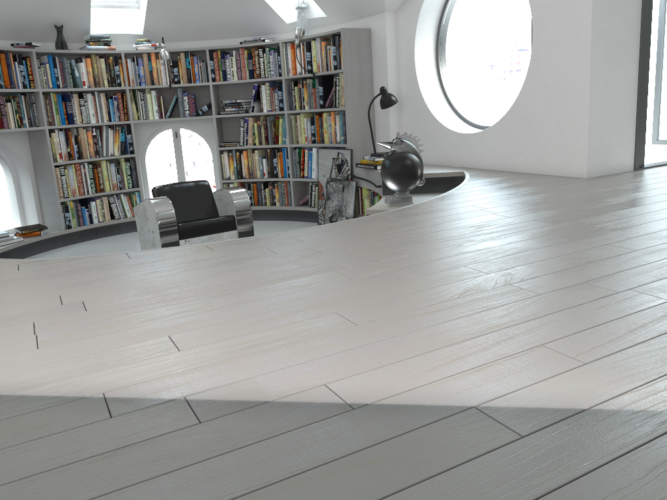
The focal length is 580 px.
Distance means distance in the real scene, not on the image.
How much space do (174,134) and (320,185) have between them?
2.13 meters

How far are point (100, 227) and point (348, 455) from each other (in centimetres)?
615

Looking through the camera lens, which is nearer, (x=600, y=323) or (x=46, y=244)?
(x=600, y=323)

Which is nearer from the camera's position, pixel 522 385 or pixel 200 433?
pixel 200 433

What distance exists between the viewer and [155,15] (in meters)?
6.47

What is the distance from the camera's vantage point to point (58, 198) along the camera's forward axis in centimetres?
615

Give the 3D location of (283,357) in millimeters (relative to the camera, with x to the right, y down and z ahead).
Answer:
(-127, 315, 1452)

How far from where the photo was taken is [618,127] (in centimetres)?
415

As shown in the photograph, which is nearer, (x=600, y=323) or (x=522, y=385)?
(x=522, y=385)

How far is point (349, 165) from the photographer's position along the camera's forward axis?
19.6ft

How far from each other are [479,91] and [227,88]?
1810 cm

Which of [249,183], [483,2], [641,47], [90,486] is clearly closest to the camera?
[90,486]

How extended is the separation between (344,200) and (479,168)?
1541mm

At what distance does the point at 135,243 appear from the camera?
6193mm

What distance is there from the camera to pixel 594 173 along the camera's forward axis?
4108 millimetres

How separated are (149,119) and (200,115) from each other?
22.9 inches

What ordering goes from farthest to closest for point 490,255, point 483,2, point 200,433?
1. point 483,2
2. point 490,255
3. point 200,433

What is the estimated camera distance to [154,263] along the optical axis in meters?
2.46

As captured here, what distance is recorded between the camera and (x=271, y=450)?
1.06 m

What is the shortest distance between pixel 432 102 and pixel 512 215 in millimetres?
2830

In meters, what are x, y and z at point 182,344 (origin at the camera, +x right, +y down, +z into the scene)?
(-0.41, 0.31, 1.58)

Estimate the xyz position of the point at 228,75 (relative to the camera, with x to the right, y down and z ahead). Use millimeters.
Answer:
(-1211, -1825, 6686)

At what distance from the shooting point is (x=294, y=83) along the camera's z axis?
6.54 metres
